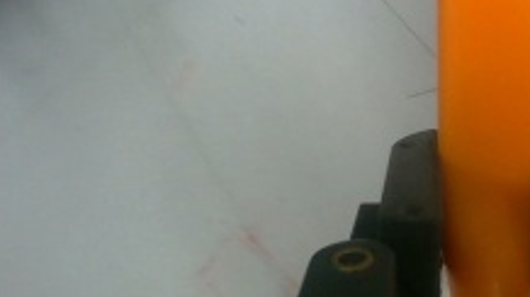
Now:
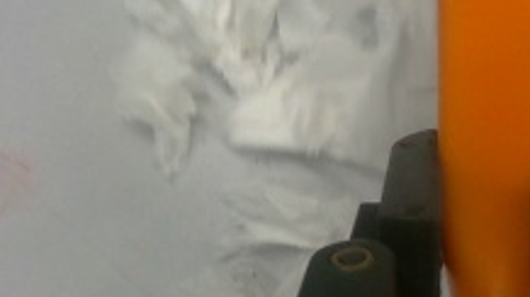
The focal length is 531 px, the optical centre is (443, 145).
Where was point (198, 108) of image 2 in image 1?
hidden
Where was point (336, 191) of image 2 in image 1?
out of view
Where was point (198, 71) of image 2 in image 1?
out of view
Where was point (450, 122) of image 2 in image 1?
moved
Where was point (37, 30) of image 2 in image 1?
[345, 130]
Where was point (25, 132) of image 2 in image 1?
hidden
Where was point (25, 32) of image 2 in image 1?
[331, 129]
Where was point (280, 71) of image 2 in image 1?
out of view
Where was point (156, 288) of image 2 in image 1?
out of view
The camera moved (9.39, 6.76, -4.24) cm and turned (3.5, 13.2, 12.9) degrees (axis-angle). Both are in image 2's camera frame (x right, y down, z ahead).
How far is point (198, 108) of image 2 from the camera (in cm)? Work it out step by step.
Match in image 1: hidden, so can't triangulate
Depth ≈ 20.5 cm
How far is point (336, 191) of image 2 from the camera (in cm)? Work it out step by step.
Match in image 1: out of view, so can't triangulate
Depth ≈ 18.9 cm
